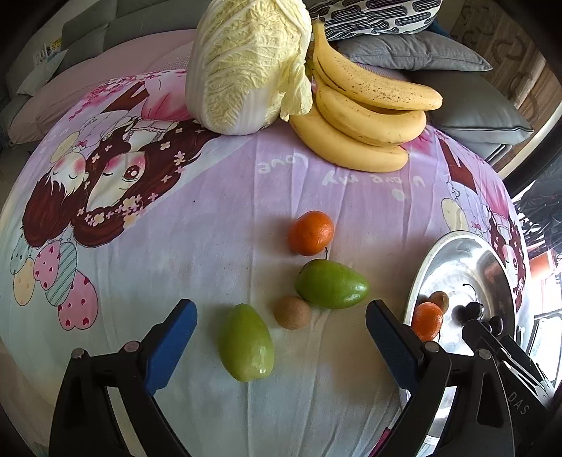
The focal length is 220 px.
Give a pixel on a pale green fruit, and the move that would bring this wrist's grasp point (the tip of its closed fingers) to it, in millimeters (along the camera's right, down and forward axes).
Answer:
(246,343), offset (-20, 27, -10)

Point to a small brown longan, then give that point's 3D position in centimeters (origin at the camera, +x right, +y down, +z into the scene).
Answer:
[292, 312], at (0.9, 4.9, 14.4)

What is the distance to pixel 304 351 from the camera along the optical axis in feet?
0.481

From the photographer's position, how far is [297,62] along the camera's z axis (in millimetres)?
123

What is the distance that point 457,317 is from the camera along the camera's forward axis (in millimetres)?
168

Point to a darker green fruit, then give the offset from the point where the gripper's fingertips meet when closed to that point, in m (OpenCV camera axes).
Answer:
[332, 284], offset (0.036, -0.005, 0.013)

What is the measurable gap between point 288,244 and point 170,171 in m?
0.141

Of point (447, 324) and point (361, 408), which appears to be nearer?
point (361, 408)

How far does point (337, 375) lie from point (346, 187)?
17.6cm

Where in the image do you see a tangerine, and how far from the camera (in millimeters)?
[311,233], 155 millimeters

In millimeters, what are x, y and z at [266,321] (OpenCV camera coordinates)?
(-10, 59, 153)

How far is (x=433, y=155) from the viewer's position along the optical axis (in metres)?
0.260

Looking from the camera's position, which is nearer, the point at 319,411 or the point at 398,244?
the point at 319,411

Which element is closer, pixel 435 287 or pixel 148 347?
pixel 148 347

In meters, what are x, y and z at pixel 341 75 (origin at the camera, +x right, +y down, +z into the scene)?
(0.057, -0.154, 0.151)

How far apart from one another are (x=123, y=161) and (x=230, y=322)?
0.221 metres

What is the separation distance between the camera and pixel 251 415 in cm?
12.2

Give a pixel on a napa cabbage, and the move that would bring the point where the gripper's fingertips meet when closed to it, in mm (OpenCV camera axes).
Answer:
(246, 67), offset (-25, -167, -8)

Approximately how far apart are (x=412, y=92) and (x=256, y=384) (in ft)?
1.025

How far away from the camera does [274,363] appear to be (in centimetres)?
14.1

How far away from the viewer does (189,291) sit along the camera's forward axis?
0.154m

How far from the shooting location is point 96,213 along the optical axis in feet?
0.546
